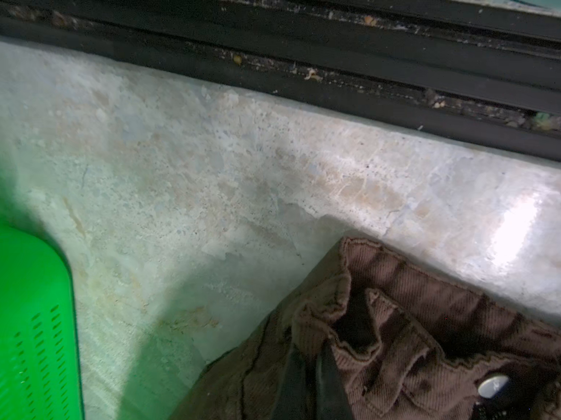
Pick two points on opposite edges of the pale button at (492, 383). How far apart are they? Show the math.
Actual span ≈ 1.7 cm
Edge pixels: (480, 396), (503, 374)
Span in the image = √((503 - 480)² + (396 - 374)²) = 32 px
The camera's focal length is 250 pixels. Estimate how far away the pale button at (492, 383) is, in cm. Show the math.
Depth = focal length · actual span / span in the image = 250 · 1.7 / 32 = 13.3 cm
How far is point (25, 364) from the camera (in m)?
0.163
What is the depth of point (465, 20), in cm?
14.0
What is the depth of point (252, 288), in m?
0.160
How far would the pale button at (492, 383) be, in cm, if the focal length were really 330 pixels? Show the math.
Depth = focal length · actual span / span in the image = 330 · 1.7 / 32 = 17.5 cm
